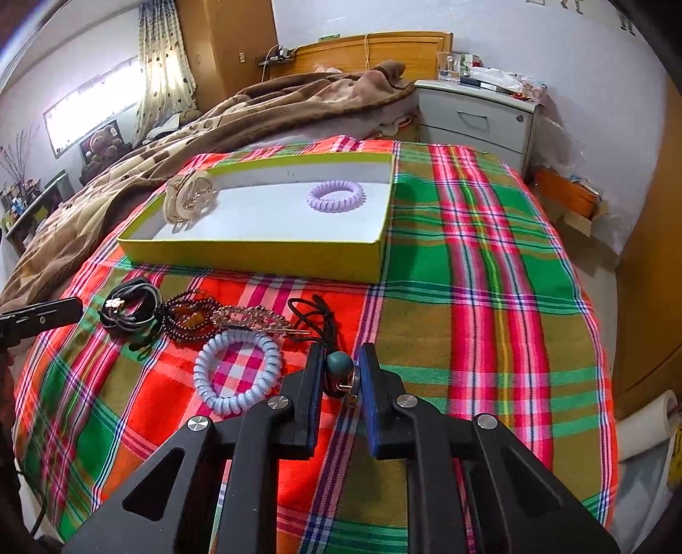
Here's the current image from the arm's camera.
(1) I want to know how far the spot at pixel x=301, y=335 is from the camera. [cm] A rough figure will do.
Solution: It's roughly 15 cm from the lens.
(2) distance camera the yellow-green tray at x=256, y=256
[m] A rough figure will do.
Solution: I'd say 0.17 m.
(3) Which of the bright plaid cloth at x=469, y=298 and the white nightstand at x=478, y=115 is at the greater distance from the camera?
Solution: The farther one is the white nightstand.
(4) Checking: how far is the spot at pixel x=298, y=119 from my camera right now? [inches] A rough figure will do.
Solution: Approximately 22 in.
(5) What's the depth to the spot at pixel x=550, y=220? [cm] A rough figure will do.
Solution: 76 cm from the camera.
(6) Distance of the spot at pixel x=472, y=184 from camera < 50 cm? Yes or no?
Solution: yes
